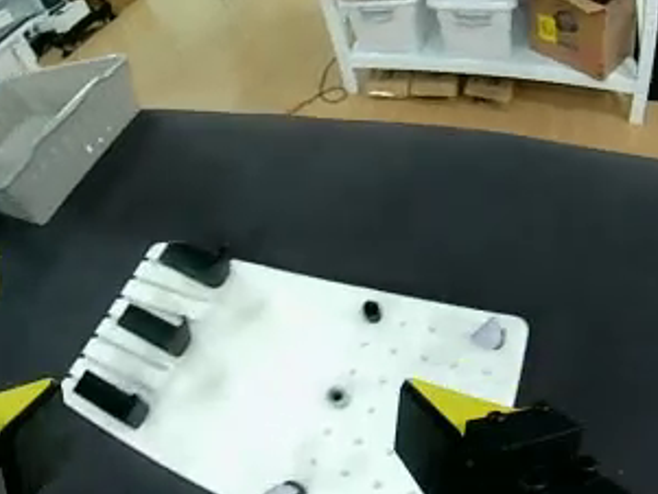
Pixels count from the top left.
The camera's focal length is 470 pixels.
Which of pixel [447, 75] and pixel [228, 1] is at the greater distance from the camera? pixel [228, 1]
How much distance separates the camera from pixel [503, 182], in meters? about 0.35 metres
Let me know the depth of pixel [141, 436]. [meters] about 0.27 metres
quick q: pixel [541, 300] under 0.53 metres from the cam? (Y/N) Y
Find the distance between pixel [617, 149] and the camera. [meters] about 1.32 metres
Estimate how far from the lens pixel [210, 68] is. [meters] about 2.21 metres
